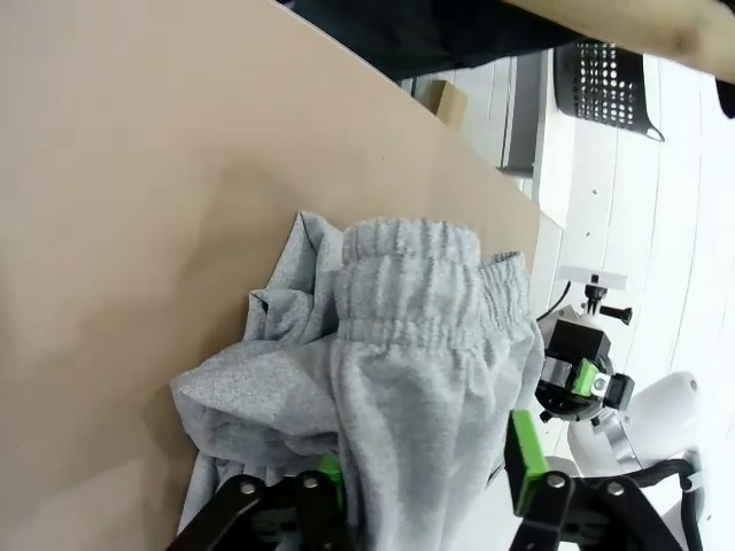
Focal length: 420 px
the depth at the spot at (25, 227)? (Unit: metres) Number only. 0.085
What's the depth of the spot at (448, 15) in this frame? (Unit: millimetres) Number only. 378
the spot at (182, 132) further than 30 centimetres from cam nope
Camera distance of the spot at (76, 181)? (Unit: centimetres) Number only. 9.6
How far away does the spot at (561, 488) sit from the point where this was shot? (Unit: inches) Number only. 3.5
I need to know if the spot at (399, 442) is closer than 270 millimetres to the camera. yep
